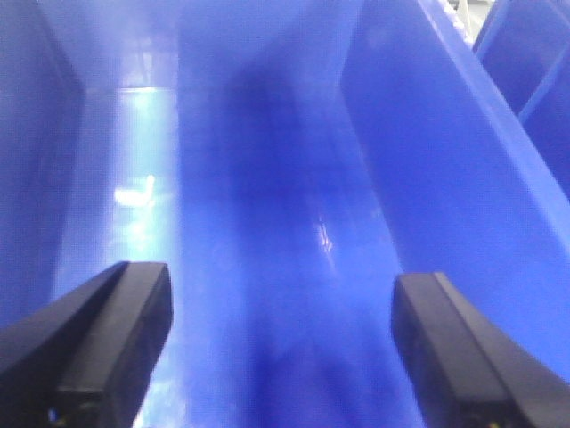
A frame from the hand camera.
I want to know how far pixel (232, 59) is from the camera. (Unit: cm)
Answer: 46.1 centimetres.
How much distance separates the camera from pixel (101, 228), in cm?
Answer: 37.6 centimetres.
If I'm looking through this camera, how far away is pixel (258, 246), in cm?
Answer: 38.0 centimetres.
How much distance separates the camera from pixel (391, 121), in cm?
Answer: 38.2 centimetres.
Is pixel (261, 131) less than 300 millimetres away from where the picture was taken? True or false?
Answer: False.
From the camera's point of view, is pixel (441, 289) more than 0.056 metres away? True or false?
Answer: True.
